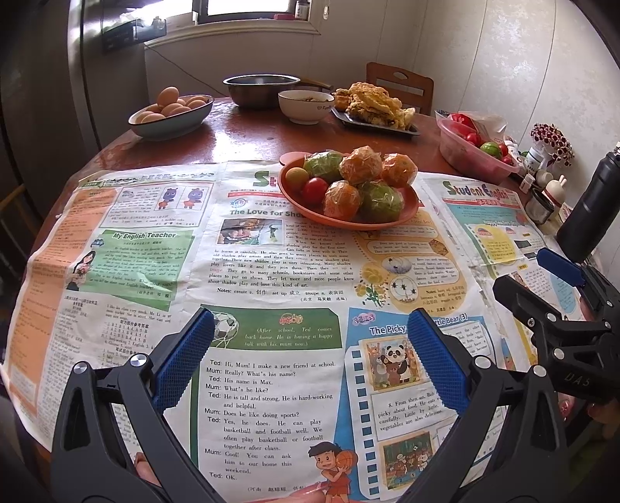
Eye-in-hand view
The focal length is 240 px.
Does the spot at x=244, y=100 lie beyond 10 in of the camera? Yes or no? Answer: yes
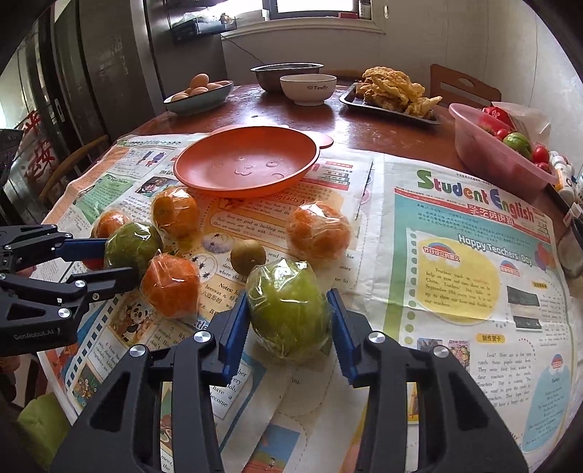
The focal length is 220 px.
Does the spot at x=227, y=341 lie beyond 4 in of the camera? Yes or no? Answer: no
